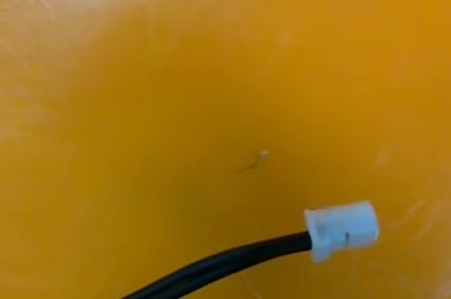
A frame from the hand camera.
Prompt: What is the maximum extent of the white plug in inches? Format: JSON
Response: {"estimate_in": 0.5}

Prompt: Quick one: depth of the white plug in inches? Format: JSON
Response: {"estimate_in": 4.0}

Prompt: How far is the black lead from where the picture was taken in inches? Format: JSON
Response: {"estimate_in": 4.0}

